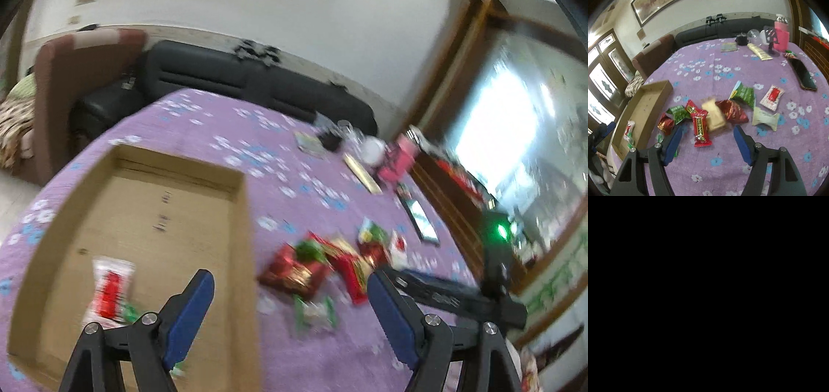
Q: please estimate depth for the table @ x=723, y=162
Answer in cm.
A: 13.1cm
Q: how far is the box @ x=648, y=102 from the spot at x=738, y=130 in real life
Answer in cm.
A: 33.2cm
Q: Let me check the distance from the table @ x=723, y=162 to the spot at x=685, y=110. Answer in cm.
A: 13.6cm
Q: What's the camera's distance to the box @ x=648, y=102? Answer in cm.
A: 30.0cm
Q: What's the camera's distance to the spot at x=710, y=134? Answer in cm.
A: 17.3cm
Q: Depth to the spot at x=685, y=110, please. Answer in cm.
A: 20.4cm
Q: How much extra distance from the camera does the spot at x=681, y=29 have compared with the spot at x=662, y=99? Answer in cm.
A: 107.3cm
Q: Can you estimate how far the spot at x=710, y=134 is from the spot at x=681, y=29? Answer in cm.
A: 195.5cm
